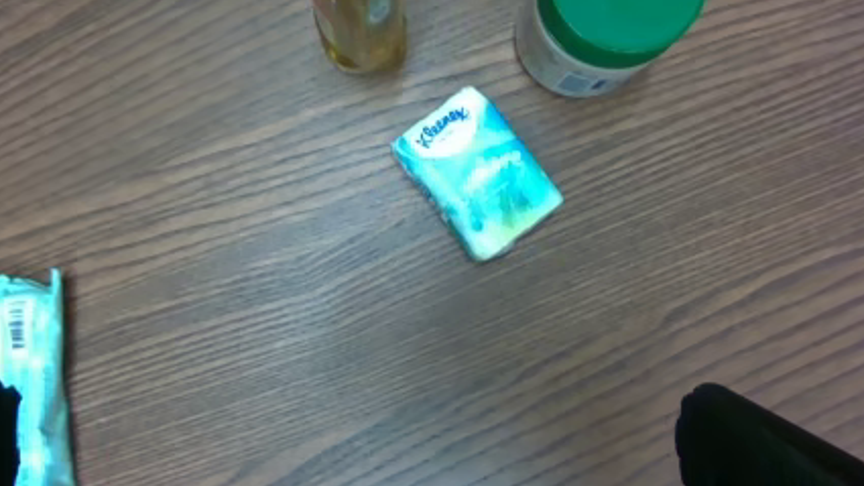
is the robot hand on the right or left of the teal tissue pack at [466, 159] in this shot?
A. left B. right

A.

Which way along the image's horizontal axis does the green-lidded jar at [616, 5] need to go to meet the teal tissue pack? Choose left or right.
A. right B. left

B.

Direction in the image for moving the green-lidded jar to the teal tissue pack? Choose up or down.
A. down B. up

A.

